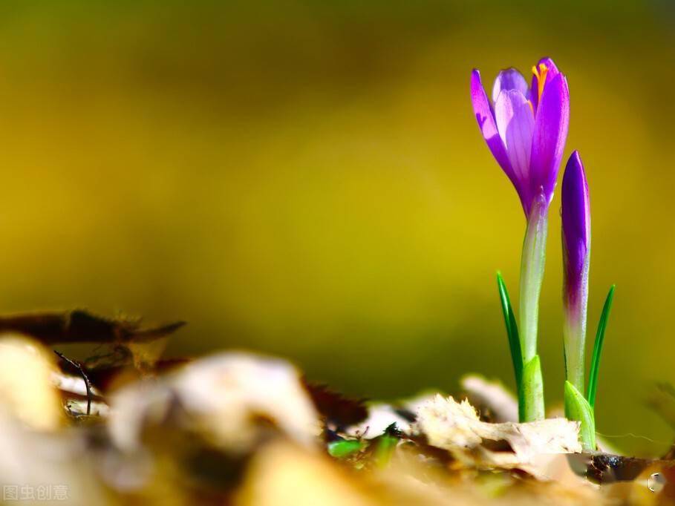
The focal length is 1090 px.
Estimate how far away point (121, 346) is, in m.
0.23
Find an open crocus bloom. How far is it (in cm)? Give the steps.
Position in the image: (526, 127)
Edges: (516, 70), (528, 215)
Size in the image = √((528 − 516)² + (215 − 70)²) = 145 px
Real size ≈ 3.5 cm
Depth = focal length × real size ÷ size in the image = 1090 × 3.5 ÷ 145 = 26.3 cm
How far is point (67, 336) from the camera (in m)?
0.23
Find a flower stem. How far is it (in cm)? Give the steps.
Position in the image: (532, 303)
Edges: (529, 419), (540, 195)
Size in the image = √((540 − 529)² + (419 − 195)²) = 224 px
Real size ≈ 5.6 cm
Depth = focal length × real size ÷ size in the image = 1090 × 5.6 ÷ 224 = 27.2 cm
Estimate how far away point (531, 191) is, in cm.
26.9
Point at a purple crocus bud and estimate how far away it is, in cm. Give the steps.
Position in the image: (575, 265)
Edges: (575, 150), (577, 388)
Size in the image = √((577 − 575)² + (388 − 150)²) = 238 px
Real size ≈ 5.8 cm
Depth = focal length × real size ÷ size in the image = 1090 × 5.8 ÷ 238 = 26.6 cm
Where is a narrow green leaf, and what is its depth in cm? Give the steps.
Position in the image: (598, 348)
Edges: (591, 406), (612, 286)
Size in the image = √((612 − 591)² + (406 − 286)²) = 122 px
Real size ≈ 3.1 cm
Depth = focal length × real size ÷ size in the image = 1090 × 3.1 ÷ 122 = 27.7 cm
